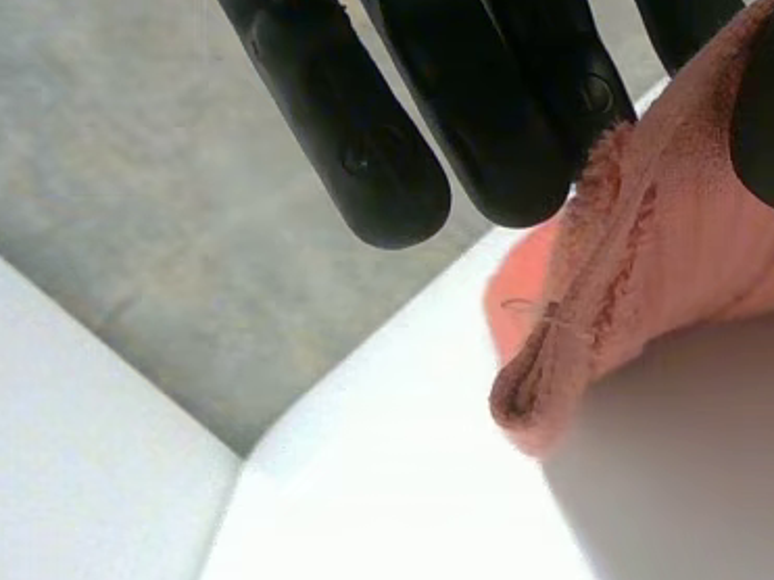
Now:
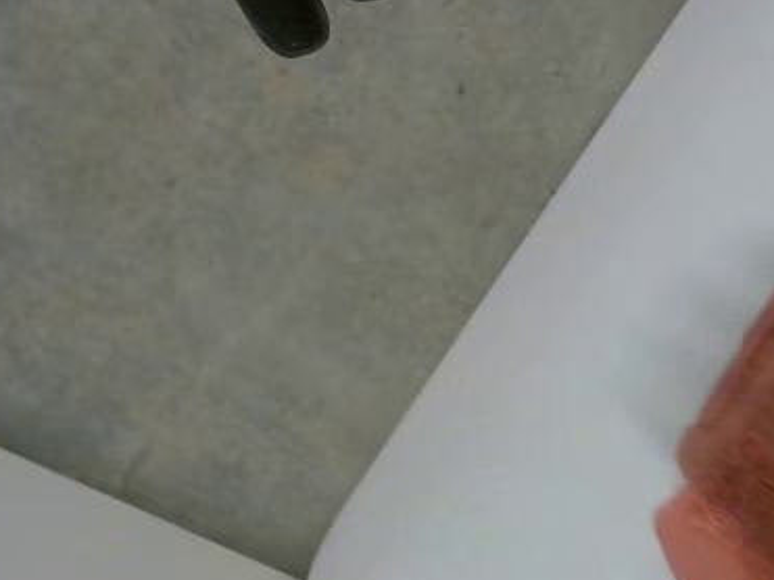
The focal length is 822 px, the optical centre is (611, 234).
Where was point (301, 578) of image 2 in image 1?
[241, 455]
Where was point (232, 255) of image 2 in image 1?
[257, 138]
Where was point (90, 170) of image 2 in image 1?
[149, 26]
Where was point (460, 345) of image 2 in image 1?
[444, 276]
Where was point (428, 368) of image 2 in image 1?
[410, 291]
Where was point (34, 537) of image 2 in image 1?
[12, 342]
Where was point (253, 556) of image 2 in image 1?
[203, 423]
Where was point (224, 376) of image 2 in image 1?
[220, 248]
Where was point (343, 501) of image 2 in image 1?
[299, 395]
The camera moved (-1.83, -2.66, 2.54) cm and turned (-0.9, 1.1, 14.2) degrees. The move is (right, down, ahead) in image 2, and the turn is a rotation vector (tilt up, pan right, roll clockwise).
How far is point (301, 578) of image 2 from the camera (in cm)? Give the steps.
Match in image 1: (241, 455)
Lens distortion: small
Corrected for the turn = (241, 455) rotated by (0.9, -1.1, -14.2) degrees = (288, 529)
Disparity in y = 529 - 578 = -49 px
Pixels from centre = 529 - 234 = 295 px
Depth = (focal length × move down - pixels from centre × move ahead) / disparity = (822 × (-2.66) - 295 × 2.54) / (-49) = (-2186.52 - 749.3) / (-49) = -2935.82 / (-49) = 59.9 cm
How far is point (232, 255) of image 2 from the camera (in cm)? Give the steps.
Match in image 1: (257, 138)
Lens distortion: small
Corrected for the turn = (257, 138) rotated by (0.9, -1.1, -14.2) degrees = (223, 217)
Disparity in y = 217 - 255 = -38 px
Pixels from centre = 217 - 234 = -17 px
Depth = (focal length × move down - pixels from centre × move ahead) / disparity = (822 × (-2.66) - (-17) × 2.54) / (-38) = (-2186.52 - (-43.18)) / (-38) = -2143.34 / (-38) = 56.4 cm
